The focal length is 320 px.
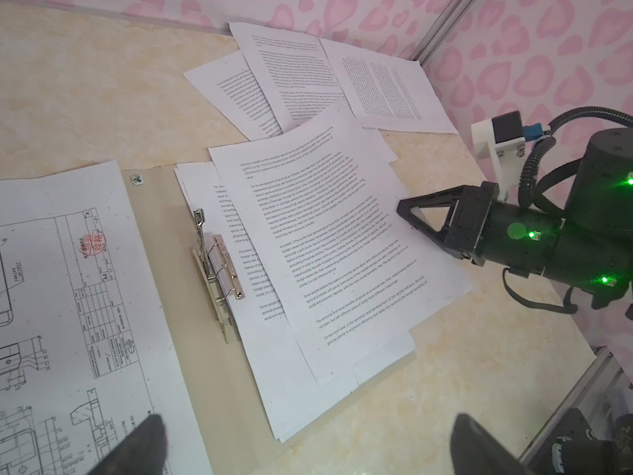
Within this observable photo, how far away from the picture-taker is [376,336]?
0.408 metres

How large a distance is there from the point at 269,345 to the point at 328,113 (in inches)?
15.10

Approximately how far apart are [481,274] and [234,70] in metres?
0.512

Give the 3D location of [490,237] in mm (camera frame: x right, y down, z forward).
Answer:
(170, 1, 324)

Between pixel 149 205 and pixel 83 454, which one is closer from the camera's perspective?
pixel 83 454

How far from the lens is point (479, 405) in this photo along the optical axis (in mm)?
439

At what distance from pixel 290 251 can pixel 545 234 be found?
26.0 cm

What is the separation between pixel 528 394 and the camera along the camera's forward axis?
493 millimetres

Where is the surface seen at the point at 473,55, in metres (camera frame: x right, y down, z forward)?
(0.356, -0.387, 0.763)

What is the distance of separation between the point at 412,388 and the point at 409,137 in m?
0.449

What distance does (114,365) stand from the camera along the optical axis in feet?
0.881

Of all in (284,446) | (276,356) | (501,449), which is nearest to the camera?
(501,449)

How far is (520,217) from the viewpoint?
311mm

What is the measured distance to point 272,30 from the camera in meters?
0.601

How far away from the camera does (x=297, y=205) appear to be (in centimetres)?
43.9

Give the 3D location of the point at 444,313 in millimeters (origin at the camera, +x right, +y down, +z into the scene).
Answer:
(188, 105, 484)

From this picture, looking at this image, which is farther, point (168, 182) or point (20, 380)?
point (168, 182)

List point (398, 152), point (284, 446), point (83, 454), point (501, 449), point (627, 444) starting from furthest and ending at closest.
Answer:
point (398, 152), point (627, 444), point (284, 446), point (83, 454), point (501, 449)

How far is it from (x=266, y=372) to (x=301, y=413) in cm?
5.3

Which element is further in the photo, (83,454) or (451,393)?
(451,393)

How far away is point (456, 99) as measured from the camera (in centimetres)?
80.8

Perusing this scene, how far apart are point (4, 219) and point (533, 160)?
0.483 m

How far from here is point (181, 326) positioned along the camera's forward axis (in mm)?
307
